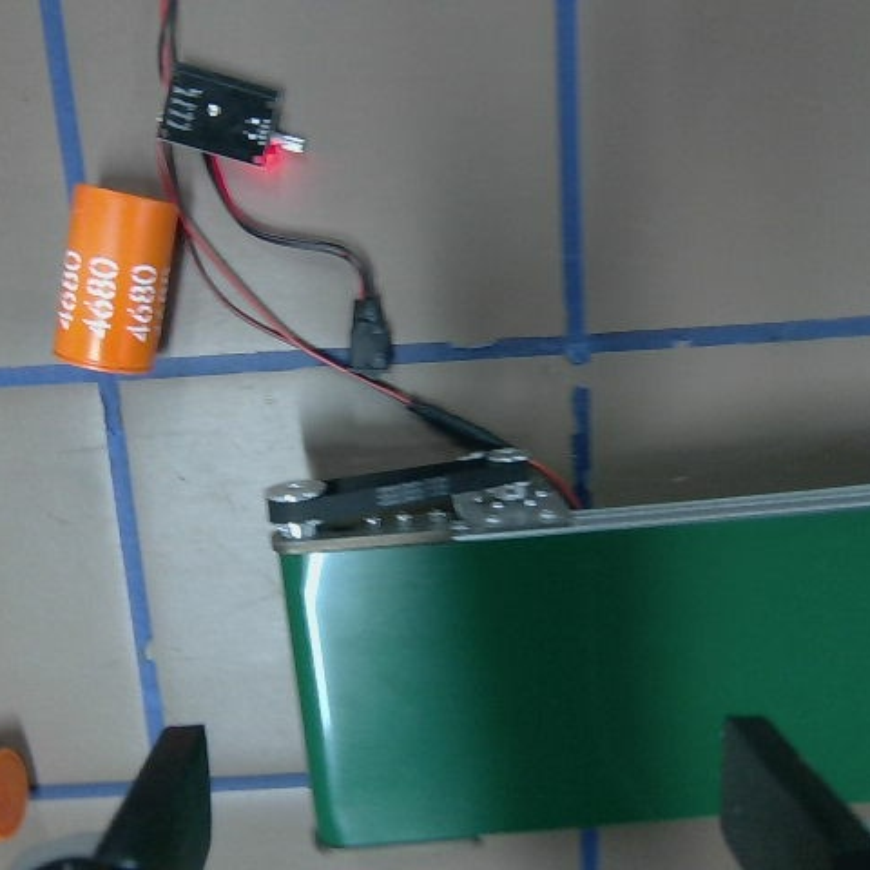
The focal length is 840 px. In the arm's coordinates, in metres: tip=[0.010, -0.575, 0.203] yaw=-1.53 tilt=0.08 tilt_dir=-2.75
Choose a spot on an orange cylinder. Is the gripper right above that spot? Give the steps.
Orange cylinder: at (120, 245)
Where the gripper would land: (407, 462)
Gap right in the image ~ -0.121 m
Gap up in the image ~ 0.103 m
Image right, in the arm's axes = (cos(yaw), sin(yaw)) = (cos(-1.53), sin(-1.53)) = (0.041, -0.999)
Image up, in the arm's axes = (-sin(yaw), cos(yaw)) = (0.999, 0.041)
Move = gap right * image right + gap up * image up = -0.121 * (0.041, -0.999) + 0.103 * (0.999, 0.041) = (0.098, 0.125) m
Target = tip + move = (0.010, -0.575) + (0.098, 0.125) = (0.108, -0.450) m
Distance to move = sqrt(0.098**2 + 0.125**2) = 0.159 m
Lined up (within 0.02 m)? 0.159 >= 0.02, so no
